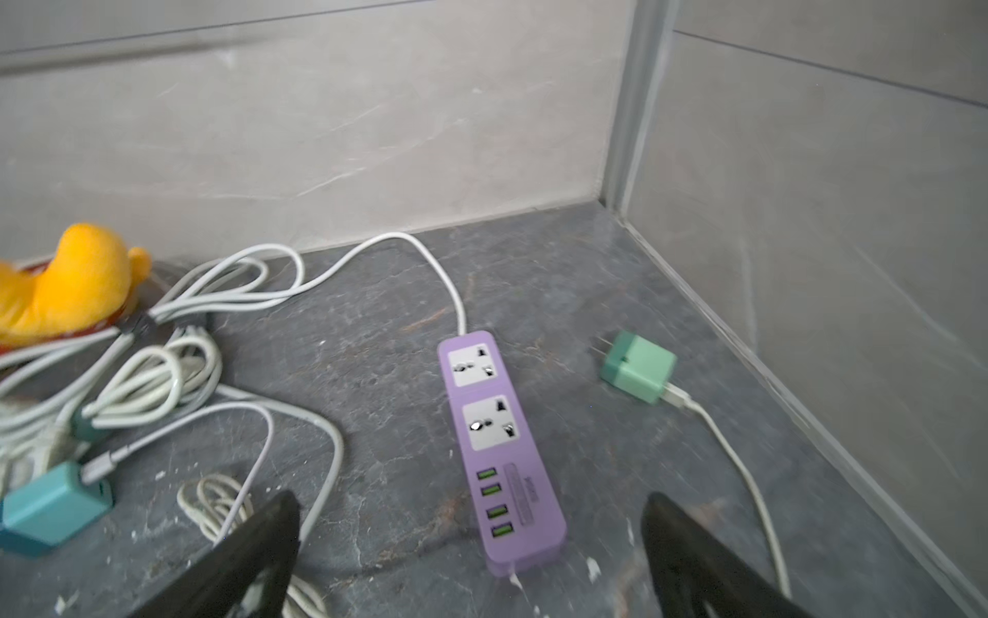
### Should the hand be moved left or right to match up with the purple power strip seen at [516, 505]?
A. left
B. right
B. right

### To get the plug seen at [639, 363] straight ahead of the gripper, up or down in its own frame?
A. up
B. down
B. down

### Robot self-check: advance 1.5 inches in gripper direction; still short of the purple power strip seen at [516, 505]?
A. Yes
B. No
A. Yes

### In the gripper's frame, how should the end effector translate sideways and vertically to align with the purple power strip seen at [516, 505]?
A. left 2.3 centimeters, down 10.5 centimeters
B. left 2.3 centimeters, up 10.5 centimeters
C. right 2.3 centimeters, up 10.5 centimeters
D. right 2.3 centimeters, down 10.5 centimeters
D. right 2.3 centimeters, down 10.5 centimeters

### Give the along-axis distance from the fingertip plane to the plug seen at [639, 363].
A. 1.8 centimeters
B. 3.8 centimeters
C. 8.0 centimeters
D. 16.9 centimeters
D. 16.9 centimeters

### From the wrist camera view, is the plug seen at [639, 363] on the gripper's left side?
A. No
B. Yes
A. No

